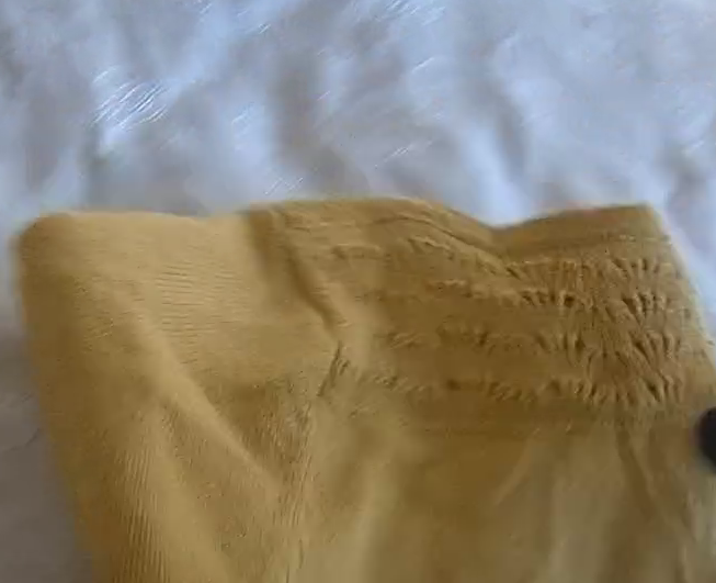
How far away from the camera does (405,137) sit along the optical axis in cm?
32.6

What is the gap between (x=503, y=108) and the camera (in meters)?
0.366

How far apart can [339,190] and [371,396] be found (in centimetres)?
12.7

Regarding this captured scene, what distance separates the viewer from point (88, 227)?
18.6 centimetres

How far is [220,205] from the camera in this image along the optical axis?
277mm

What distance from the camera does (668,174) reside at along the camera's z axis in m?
0.392

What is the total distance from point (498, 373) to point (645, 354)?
0.126 feet

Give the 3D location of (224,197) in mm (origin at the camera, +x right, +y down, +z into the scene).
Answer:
(-45, -33, 279)

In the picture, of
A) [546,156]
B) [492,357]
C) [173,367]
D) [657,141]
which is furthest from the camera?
[657,141]

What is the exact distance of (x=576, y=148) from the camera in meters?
0.366

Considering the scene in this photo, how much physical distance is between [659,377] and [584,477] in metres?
0.033

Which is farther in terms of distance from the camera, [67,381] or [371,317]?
[371,317]

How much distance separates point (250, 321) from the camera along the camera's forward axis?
18.3cm

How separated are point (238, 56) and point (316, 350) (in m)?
0.191

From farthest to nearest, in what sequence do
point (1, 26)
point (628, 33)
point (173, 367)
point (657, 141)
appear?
point (628, 33)
point (657, 141)
point (1, 26)
point (173, 367)

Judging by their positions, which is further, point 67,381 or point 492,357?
point 492,357

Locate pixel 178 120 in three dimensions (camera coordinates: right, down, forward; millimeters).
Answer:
(-65, -65, 298)

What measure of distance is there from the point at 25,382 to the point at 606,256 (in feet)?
0.526

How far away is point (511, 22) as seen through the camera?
423 mm

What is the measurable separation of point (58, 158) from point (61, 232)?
9.9cm

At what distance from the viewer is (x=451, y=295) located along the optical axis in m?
0.202

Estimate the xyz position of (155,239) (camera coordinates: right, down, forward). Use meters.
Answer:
(-0.048, -0.013, 0.190)

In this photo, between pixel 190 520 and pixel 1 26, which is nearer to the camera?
pixel 190 520
